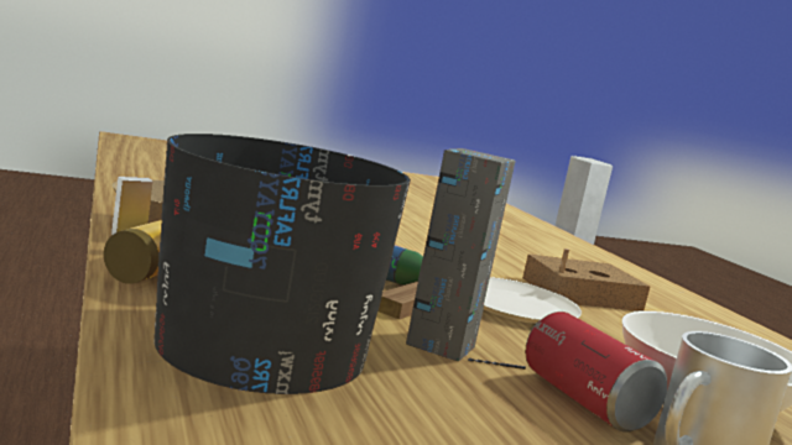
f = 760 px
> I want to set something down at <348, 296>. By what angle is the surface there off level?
About 87 deg
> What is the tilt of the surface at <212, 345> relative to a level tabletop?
About 87 deg
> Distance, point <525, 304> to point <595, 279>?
About 0.122 meters
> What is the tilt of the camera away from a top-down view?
About 79 deg
